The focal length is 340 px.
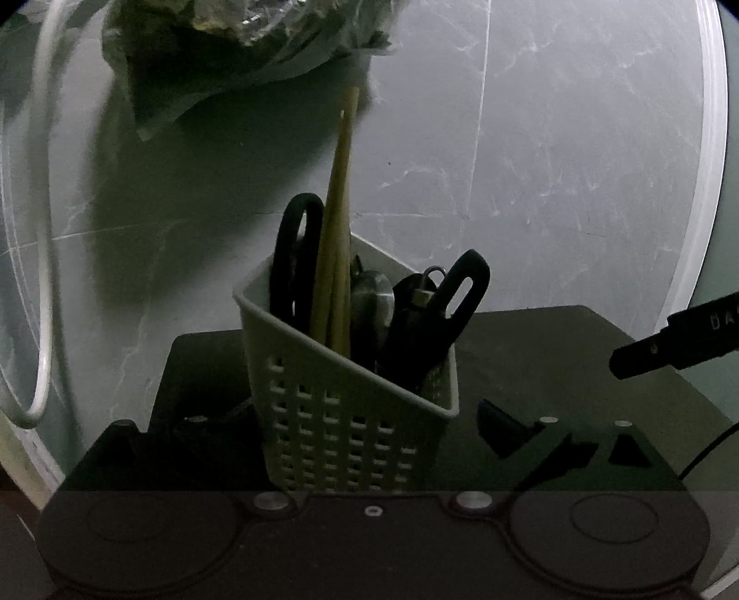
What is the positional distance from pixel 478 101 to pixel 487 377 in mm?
338

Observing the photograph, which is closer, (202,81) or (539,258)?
(202,81)

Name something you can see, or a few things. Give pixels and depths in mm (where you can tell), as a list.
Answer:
- dark mat [554, 351]: 426 mm
- black slotted handle [462, 291]
- pale perforated basket [351, 416]
- metal spoon [372, 296]: 168 mm
- white cable [44, 231]

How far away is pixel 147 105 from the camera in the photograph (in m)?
0.174

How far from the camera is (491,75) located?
34.3 centimetres

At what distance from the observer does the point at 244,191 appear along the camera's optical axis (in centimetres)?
33.7

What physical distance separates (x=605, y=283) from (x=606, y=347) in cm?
22.6

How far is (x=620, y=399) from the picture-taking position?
13.15 inches

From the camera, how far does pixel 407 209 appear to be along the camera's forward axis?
404mm

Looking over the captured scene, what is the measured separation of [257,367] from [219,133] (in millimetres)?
299

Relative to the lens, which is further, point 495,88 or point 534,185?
point 534,185

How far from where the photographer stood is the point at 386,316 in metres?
0.167

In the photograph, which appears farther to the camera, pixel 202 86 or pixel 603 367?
pixel 603 367

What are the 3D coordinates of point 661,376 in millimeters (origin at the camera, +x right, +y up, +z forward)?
(442, -93, 377)

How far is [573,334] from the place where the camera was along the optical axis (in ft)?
1.552

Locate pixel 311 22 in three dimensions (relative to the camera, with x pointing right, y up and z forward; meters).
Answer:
(-0.040, 0.204, 0.174)

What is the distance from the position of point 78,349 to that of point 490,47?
26.53 inches

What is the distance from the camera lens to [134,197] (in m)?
0.296
